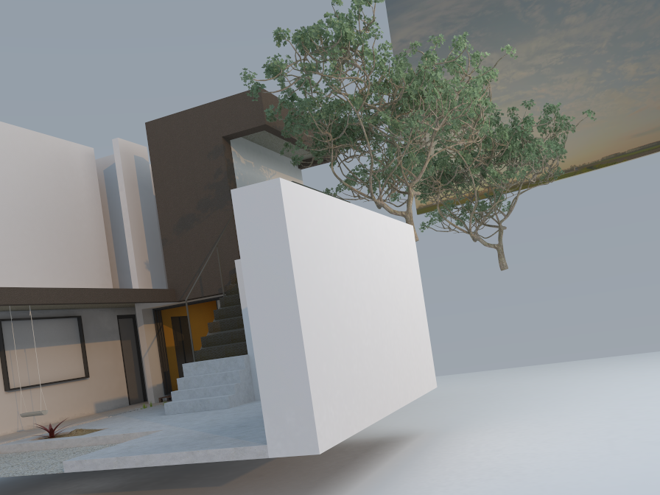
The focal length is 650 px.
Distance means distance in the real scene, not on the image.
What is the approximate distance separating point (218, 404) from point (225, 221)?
453cm

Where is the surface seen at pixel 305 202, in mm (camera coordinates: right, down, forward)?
(-224, -401, 6013)

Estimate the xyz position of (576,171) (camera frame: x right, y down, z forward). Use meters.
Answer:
(7.89, -2.40, 21.00)

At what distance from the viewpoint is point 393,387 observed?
24.2 feet

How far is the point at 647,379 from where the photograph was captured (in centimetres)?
1123

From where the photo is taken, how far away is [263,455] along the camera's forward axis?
5508mm

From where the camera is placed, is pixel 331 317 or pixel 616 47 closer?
pixel 331 317

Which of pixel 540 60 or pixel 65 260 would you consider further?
pixel 540 60

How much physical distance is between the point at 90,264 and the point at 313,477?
869cm

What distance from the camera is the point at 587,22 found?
2088 centimetres

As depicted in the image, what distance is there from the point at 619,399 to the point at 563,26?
604 inches

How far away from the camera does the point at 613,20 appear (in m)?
20.3

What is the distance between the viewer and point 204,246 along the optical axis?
13.1 metres

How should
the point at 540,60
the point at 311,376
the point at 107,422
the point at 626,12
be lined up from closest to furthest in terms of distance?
the point at 311,376 < the point at 107,422 < the point at 626,12 < the point at 540,60

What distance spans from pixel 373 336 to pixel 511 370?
1043cm

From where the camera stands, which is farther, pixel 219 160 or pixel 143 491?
pixel 219 160

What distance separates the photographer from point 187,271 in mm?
13275

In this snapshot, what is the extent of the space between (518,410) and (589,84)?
14211mm

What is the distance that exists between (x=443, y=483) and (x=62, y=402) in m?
9.02

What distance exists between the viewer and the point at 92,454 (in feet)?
21.4

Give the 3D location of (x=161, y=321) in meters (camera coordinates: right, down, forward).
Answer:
(-3.76, 1.66, 14.52)

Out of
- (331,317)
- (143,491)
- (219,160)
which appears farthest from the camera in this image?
(219,160)

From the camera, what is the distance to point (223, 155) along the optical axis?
13096mm
